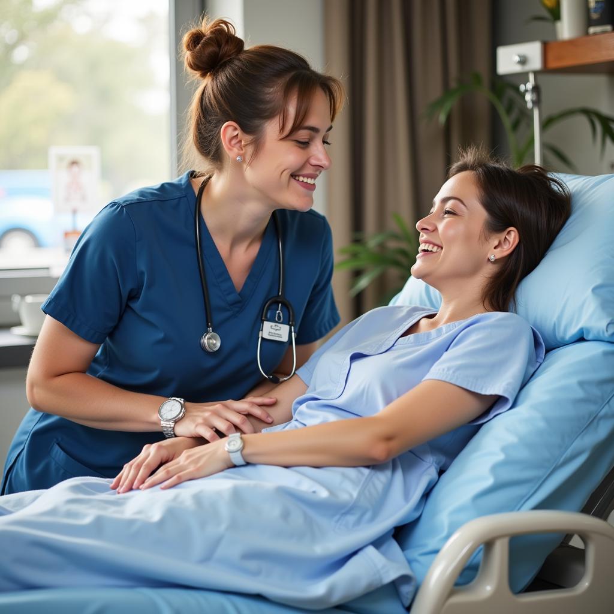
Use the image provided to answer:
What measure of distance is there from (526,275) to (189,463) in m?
0.77

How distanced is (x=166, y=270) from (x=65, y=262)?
5.11 ft

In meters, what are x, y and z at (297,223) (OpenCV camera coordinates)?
(-0.02, -0.20, 1.95)

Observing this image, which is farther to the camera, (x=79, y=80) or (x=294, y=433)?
(x=79, y=80)

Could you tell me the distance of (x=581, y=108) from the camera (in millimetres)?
3107

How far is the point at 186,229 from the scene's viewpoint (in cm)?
177

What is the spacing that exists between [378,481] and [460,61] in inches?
97.4

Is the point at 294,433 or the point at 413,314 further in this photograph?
the point at 413,314

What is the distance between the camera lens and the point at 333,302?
81.3 inches

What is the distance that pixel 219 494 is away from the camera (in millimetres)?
1263

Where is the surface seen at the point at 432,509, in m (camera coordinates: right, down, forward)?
(0.21, 0.34, 1.37)

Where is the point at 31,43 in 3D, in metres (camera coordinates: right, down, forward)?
(-1.00, -0.96, 2.98)

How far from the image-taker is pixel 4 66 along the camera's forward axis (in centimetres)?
294

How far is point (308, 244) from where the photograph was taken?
194 centimetres

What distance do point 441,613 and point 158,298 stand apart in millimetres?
859

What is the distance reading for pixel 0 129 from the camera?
9.74ft

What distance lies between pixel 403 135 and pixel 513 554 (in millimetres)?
2195

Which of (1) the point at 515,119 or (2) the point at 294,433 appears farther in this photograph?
(1) the point at 515,119

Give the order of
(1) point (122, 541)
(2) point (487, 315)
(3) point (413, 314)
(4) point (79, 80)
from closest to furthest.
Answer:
(1) point (122, 541) < (2) point (487, 315) < (3) point (413, 314) < (4) point (79, 80)

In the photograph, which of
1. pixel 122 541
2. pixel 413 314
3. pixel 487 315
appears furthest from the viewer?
pixel 413 314

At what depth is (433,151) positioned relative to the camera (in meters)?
3.33

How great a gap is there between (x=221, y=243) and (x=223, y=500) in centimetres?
72

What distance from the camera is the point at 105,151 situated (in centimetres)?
317
